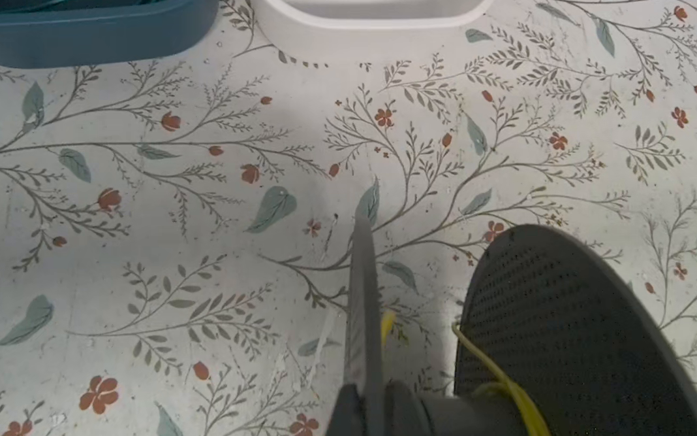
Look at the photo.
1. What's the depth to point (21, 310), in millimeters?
Close to 240mm.
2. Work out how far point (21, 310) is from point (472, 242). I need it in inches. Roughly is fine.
Roughly 10in.
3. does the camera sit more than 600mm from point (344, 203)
no
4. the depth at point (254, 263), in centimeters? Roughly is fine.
27cm or so.
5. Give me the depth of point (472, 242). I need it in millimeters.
About 296mm from the camera.
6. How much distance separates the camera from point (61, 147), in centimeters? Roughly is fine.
Roughly 26cm from the viewpoint.
